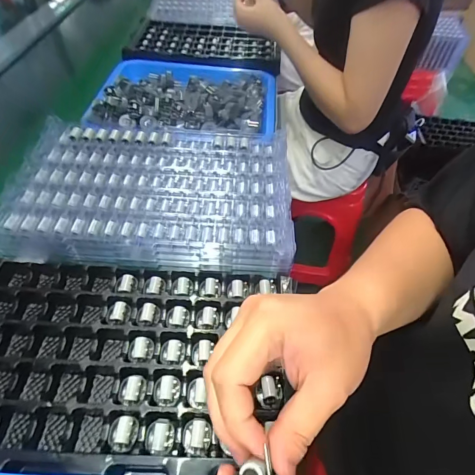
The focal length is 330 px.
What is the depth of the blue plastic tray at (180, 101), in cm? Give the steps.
Edge pixels: (94, 98), (276, 112)
Actual span ≈ 34.0 cm
Span in the image = √((276 − 94)² + (112 − 98)²) = 183 px
Depth = focal length × actual span ÷ span in the image = 330 × 34.0 ÷ 183 = 61.3 cm
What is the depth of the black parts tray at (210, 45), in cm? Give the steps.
Edge pixels: (130, 42), (280, 56)
Actual span ≈ 35.8 cm
Span in the image = √((280 − 130)² + (56 − 42)²) = 151 px
Depth = focal length × actual span ÷ span in the image = 330 × 35.8 ÷ 151 = 78.2 cm
